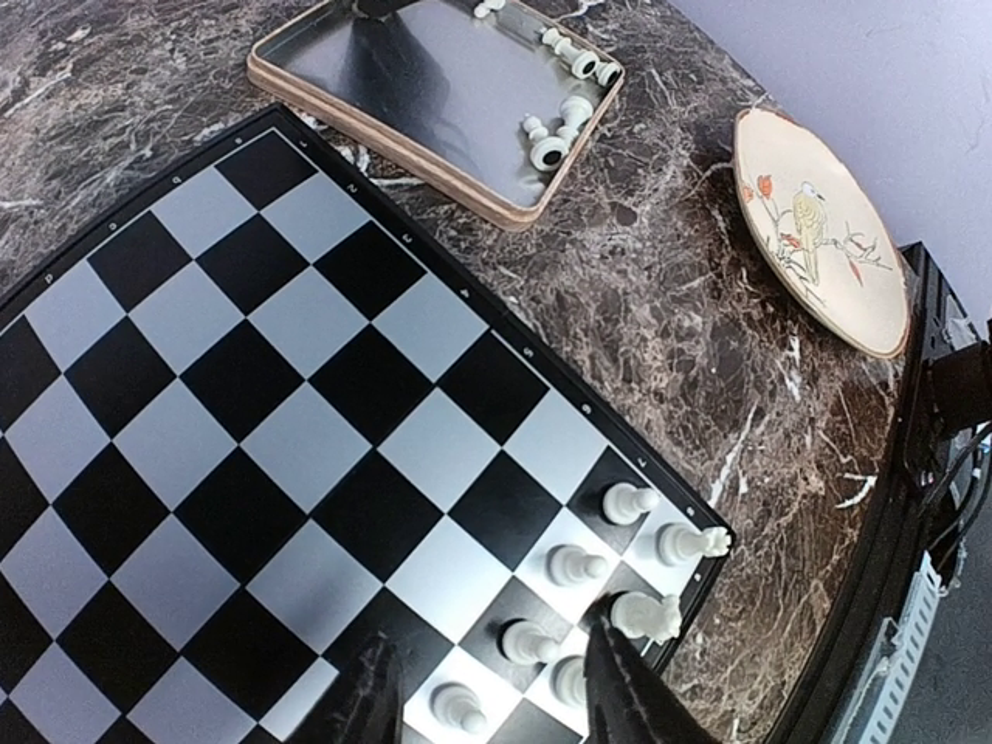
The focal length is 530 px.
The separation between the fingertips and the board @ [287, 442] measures 102mm.
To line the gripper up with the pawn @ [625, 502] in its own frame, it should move 49mm to the right and 32mm down.
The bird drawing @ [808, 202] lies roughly 384mm from the fingertips.
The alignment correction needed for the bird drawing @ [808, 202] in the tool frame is 238mm to the right and 70mm up.
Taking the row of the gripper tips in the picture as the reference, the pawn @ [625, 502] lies above it.
